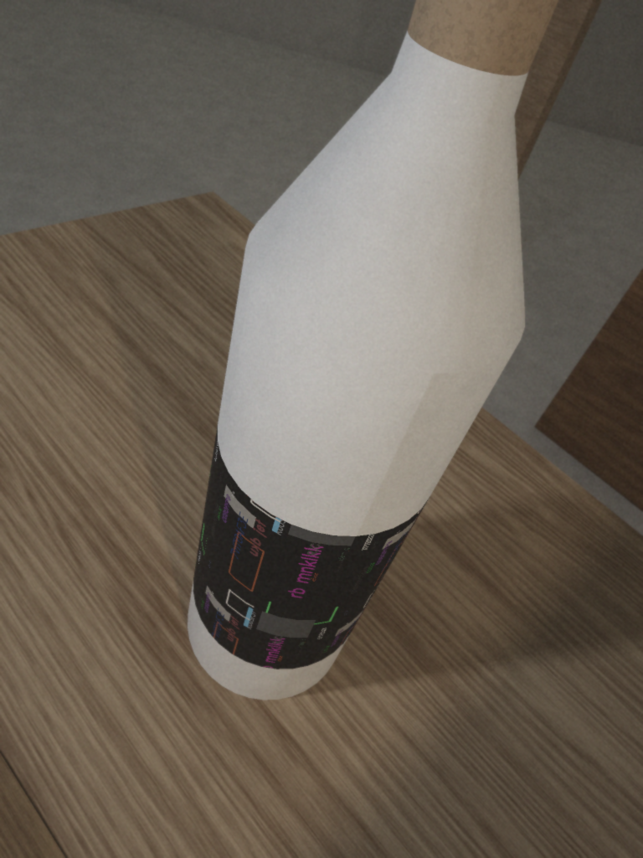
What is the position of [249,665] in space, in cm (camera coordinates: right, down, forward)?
(-3.4, 11.3, 30.0)

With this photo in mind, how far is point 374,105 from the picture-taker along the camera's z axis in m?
0.153

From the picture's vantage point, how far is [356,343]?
0.161 meters

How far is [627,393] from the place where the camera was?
4.207 feet

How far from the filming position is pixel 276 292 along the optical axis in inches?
6.60

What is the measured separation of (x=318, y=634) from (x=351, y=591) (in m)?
0.036

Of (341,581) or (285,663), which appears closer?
(341,581)

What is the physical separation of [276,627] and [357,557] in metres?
0.061

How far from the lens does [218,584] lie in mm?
271

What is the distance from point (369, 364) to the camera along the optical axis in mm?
162

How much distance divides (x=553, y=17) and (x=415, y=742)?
5.075 ft

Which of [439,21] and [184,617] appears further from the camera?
[184,617]

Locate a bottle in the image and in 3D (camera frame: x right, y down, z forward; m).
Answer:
[363,347], at (0.011, -0.021, 0.161)

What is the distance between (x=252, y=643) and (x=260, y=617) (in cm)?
2.6

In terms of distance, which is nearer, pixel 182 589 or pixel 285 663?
pixel 285 663

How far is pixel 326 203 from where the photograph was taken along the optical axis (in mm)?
159

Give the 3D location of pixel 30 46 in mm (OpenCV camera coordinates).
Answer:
(-1069, -1405, 2312)

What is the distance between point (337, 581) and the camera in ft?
0.795
